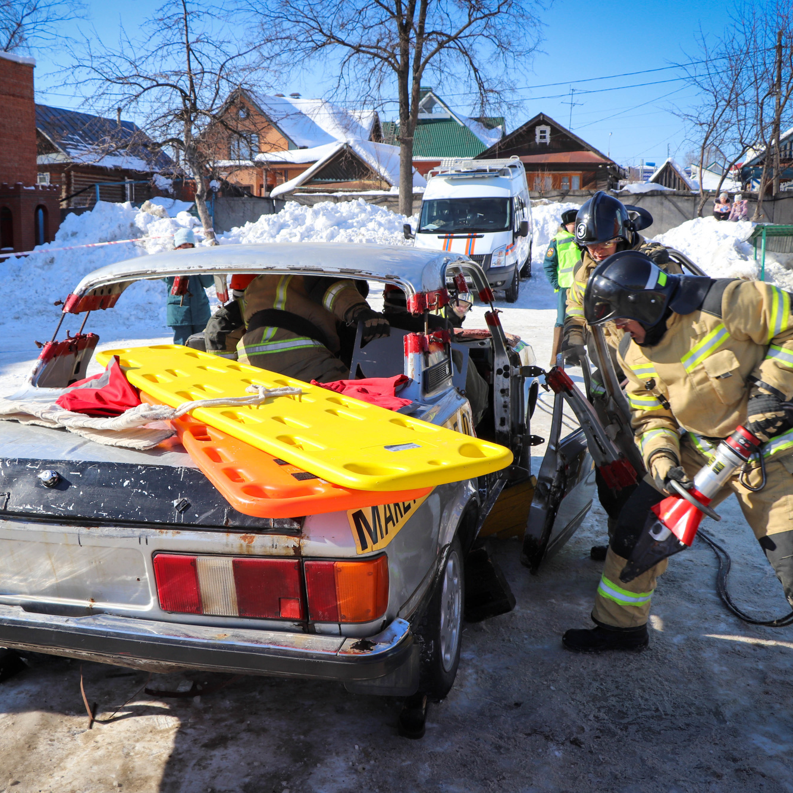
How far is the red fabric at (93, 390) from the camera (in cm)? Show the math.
Opposite edges: (56, 403), (119, 362)
True size: about 28.9 cm
Apparent size = sqrt((119 - 56)^2 + (403 - 362)^2) = 75 px
Focal length: about 760 px
Depth = focal length * true size / apparent size = 760 * 28.9 / 75 = 292.9 cm
